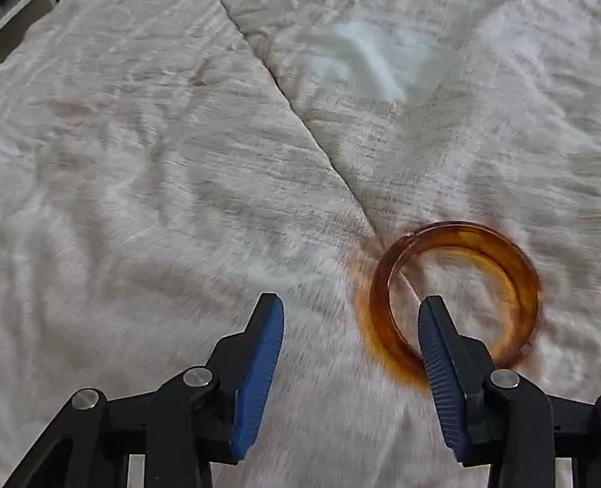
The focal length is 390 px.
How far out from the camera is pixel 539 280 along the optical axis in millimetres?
148

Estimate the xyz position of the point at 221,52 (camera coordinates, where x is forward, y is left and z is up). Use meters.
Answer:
(0.259, 0.063, 0.140)

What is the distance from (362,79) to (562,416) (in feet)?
0.684

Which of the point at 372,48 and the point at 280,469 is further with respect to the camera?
the point at 372,48

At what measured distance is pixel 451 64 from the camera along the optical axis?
0.687 ft

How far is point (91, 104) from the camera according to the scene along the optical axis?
0.261 metres

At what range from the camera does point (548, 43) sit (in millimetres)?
207

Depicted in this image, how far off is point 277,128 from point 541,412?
18.8cm

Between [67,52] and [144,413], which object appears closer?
[144,413]

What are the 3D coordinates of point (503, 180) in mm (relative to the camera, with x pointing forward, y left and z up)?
(171, -100, 30)

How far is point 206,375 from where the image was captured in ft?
0.285

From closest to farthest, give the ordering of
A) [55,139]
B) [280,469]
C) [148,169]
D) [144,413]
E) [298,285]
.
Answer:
[144,413] → [280,469] → [298,285] → [148,169] → [55,139]

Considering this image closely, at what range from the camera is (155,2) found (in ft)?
1.104

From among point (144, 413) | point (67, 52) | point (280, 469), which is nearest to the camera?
point (144, 413)

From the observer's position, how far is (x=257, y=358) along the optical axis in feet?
0.318

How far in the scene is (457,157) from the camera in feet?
0.595

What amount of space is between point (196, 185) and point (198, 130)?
0.043 m

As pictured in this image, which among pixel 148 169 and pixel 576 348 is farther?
pixel 148 169

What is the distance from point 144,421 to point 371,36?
0.834 feet

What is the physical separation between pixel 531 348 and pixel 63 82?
1.342 ft

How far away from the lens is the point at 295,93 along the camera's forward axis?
0.723ft

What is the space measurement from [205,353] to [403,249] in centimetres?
9.4

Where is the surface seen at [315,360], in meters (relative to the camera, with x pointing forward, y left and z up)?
(0.144, -0.005, -0.045)
